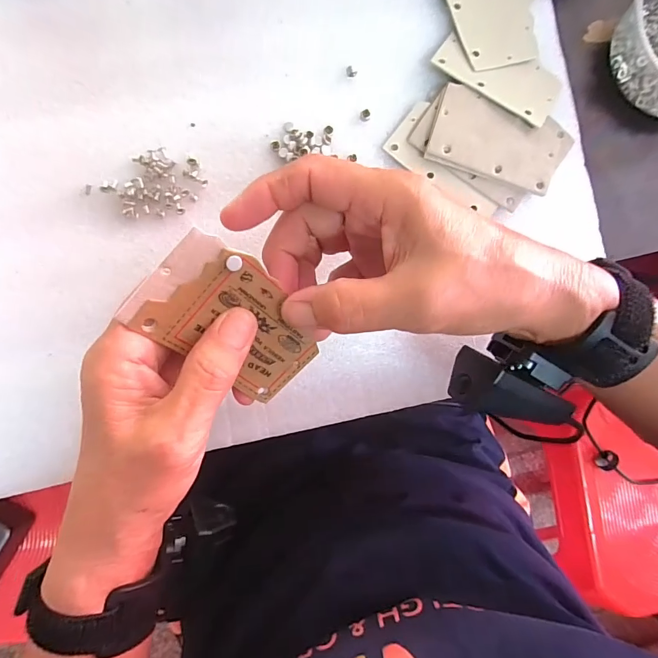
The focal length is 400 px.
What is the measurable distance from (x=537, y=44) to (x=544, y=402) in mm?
248

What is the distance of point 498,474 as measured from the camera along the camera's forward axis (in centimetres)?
42.1

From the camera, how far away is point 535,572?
286mm

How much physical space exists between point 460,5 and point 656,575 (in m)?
0.704

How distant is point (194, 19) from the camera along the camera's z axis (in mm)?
264

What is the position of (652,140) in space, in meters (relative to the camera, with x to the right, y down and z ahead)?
(0.243, -0.142, 0.304)

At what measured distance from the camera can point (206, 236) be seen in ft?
0.547

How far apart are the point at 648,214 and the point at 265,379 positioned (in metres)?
0.302

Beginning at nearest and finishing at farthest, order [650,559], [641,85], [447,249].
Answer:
[447,249] < [641,85] < [650,559]

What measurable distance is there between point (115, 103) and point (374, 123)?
168 millimetres

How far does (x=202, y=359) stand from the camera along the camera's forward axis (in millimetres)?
169

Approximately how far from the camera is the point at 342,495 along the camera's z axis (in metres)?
0.336

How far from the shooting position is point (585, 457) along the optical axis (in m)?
0.570

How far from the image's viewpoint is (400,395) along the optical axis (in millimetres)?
267

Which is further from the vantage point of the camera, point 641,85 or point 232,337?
point 641,85

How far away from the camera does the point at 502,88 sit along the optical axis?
10.61 inches

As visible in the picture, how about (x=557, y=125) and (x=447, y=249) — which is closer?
(x=447, y=249)

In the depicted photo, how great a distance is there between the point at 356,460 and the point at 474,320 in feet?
0.823

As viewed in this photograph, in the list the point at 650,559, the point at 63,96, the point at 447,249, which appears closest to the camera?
the point at 447,249

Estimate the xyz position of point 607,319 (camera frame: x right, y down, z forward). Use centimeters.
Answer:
(12.1, -0.4, 17.6)

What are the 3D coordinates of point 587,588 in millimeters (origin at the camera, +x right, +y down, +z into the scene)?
(372, 373, 582)

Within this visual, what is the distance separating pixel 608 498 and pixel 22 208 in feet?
2.419

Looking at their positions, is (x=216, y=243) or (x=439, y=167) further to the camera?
(x=439, y=167)
